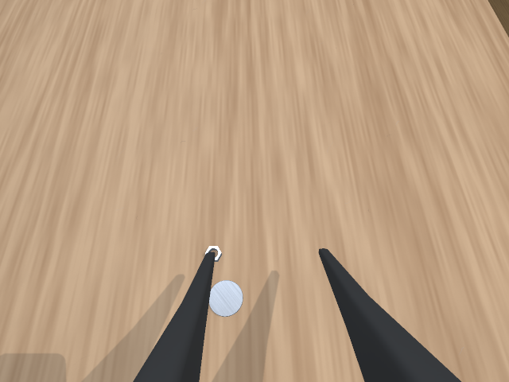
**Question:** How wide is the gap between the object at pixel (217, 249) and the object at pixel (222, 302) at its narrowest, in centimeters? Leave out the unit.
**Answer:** 1.3

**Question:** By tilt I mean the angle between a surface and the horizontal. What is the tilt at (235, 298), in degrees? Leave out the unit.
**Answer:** 0

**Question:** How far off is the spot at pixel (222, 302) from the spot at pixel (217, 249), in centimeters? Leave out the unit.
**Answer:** 3.4

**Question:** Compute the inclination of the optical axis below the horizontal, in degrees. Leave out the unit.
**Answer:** 64

